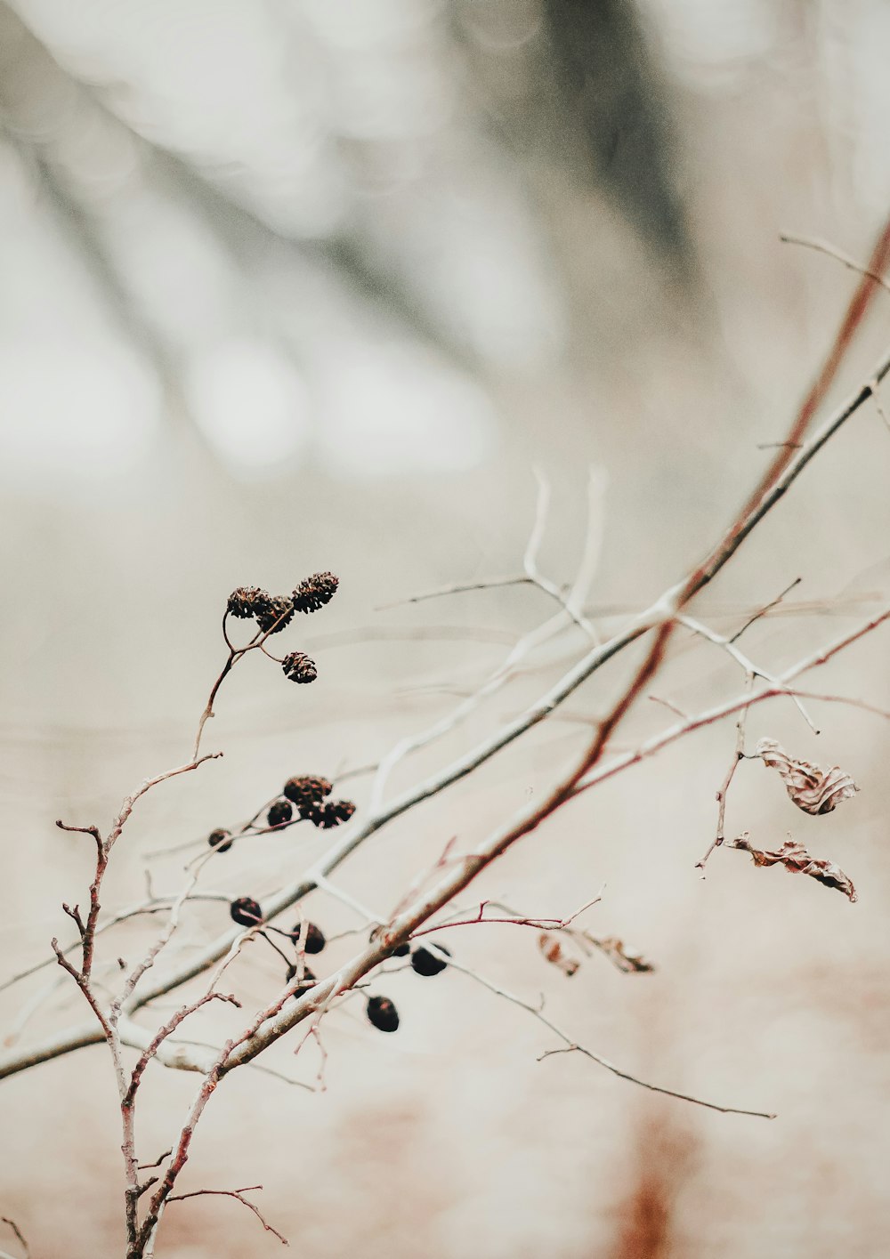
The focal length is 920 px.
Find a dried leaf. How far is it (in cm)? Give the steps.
Location: (799, 864)
Opposite edges: (734, 839), (855, 889)
Size in pixels = √((855 − 734)² + (889 − 839)²) = 131 px
Actual size ≈ 5.0 cm
Distance = focal length × actual size / size in pixels = 920 × 5.0 / 131 = 35.1 cm
